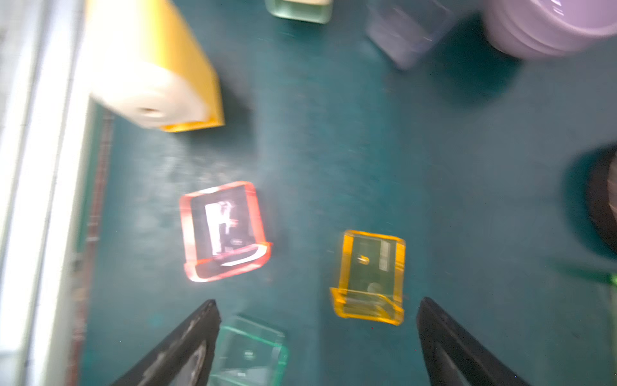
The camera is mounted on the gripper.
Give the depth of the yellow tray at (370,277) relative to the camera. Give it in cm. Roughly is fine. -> around 20 cm
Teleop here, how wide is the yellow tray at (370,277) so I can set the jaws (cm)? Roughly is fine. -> around 6 cm
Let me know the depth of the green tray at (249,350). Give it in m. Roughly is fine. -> around 0.18 m
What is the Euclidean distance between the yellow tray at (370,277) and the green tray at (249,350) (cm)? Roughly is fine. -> around 12 cm
